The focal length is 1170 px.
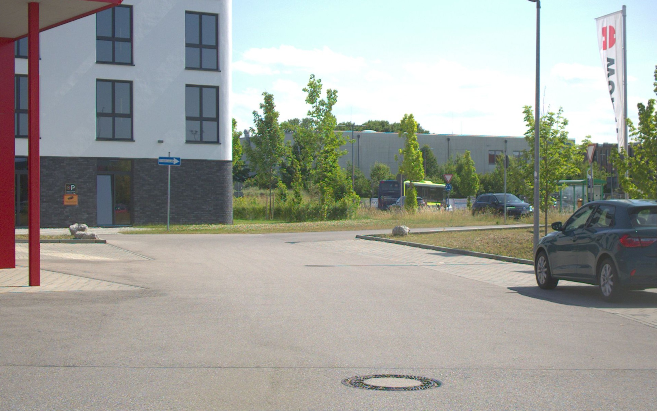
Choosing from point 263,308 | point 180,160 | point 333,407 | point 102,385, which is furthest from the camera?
point 180,160

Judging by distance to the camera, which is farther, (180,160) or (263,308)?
(180,160)

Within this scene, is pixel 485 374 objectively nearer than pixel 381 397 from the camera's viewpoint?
No

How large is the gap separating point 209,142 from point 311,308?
123 ft

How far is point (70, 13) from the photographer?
17715 mm

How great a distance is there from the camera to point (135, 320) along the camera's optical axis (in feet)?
42.0

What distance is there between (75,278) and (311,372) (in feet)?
31.0

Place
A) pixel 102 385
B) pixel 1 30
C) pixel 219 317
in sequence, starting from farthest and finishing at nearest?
pixel 1 30
pixel 219 317
pixel 102 385

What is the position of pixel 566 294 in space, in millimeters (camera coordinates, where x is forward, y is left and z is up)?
(17528, -3586, -1381)

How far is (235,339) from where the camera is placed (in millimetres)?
11329

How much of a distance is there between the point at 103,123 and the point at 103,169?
6.15ft

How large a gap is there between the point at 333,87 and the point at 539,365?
151 ft

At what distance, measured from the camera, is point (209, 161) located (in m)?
51.2

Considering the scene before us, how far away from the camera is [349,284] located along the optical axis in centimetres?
1853

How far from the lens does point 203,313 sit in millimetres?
13662

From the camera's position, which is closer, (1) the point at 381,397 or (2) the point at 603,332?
(1) the point at 381,397

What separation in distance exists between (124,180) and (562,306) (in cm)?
3607

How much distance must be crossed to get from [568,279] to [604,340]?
6202 mm

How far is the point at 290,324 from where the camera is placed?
12.7 metres

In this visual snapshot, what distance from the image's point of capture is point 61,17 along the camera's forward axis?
18141 mm

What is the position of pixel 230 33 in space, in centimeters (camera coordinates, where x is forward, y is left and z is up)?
(5192, 423, 738)

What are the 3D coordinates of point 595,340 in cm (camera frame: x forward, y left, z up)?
(1181, -271, -139)

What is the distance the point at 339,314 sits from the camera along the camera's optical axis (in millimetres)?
13912
